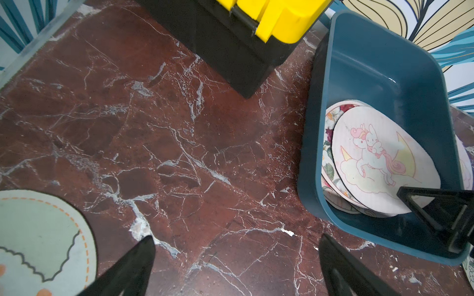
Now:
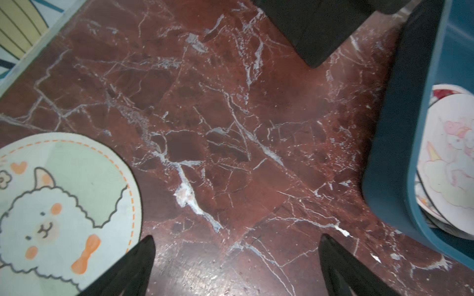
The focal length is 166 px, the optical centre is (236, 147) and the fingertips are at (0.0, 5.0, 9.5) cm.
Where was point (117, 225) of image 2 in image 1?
[70, 273]
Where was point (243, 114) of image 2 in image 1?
[191, 145]
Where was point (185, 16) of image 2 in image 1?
[130, 67]
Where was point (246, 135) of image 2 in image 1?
[195, 163]
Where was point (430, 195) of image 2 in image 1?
[349, 188]
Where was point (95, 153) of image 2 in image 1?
[43, 205]
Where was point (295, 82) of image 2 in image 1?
[234, 112]
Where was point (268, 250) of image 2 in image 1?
[225, 264]
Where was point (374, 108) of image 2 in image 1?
[300, 124]
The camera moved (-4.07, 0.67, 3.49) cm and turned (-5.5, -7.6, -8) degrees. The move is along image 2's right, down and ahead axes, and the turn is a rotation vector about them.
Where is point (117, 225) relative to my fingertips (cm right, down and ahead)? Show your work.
In image 1: (70, 273)
Lens distortion: small
Without the rotation = (70, 273) rotated by (5.5, 7.6, 8) degrees = (104, 219)
Disparity in x = 104 − 117 = -13 px
Pixels from centre = 104 − 236 = -132 px
Depth = (focal length × move right − pixels from centre × move ahead) ÷ disparity = (166 × (-4.07) − (-132) × 3.49) ÷ (-13) = (-675.62 − (-460.68)) ÷ (-13) = -214.94 ÷ (-13) = 16.5 cm
Right of the camera ≈ -11.8 cm
Down from the camera ≈ 7.3 cm
Offset = (right, down, depth) − fingertips = (-11.8, 7.3, 16.5) − (0.0, 5.0, 9.5) = (-11.8, 2.3, 7.0) cm
Between the fingers? no
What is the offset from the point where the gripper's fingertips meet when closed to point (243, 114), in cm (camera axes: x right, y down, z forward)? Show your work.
In image 1: (191, 145)
Lens distortion: small
Without the rotation = (191, 145) rotated by (5.5, 7.6, 8) degrees = (215, 125)
Disparity in x = 215 − 243 = -28 px
Pixels from centre = 215 − 236 = -21 px
Depth = (focal length × move right − pixels from centre × move ahead) ÷ disparity = (166 × (-4.07) − (-21) × 3.49) ÷ (-28) = (-675.62 − (-73.29)) ÷ (-28) = -602.33 ÷ (-28) = 21.5 cm
Right of the camera ≈ 1.0 cm
Down from the camera ≈ -3.9 cm
Offset = (right, down, depth) − fingertips = (1.0, -3.9, 21.5) − (0.0, 5.0, 9.5) = (1.0, -8.9, 12.0) cm
Between the fingers? no
